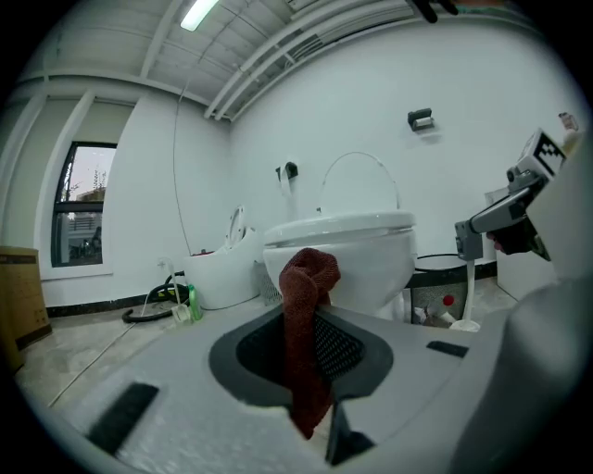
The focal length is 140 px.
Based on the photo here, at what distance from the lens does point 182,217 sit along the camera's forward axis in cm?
136.9

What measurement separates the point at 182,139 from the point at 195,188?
30.16 inches

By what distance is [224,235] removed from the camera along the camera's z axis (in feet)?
5.740

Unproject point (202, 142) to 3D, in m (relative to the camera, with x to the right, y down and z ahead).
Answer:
(-1.363, -1.369, 1.582)

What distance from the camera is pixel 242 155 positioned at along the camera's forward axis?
172.2cm

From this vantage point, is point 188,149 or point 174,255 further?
point 188,149

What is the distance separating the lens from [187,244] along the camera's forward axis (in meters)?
1.382

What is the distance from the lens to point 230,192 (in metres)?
1.889

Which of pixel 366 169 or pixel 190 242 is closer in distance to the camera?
pixel 366 169

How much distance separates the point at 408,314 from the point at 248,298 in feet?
3.438

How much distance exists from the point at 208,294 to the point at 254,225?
3.043 feet

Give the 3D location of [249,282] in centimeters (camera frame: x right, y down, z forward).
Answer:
(-36.3, 36.7, 103.1)

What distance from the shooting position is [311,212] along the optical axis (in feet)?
3.796

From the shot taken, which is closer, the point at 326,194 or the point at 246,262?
the point at 326,194

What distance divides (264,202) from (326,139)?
0.875 m

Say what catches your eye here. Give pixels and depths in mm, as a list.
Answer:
- cloth (305,287): 92 mm

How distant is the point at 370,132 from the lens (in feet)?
2.719

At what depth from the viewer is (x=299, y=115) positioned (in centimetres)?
116.3
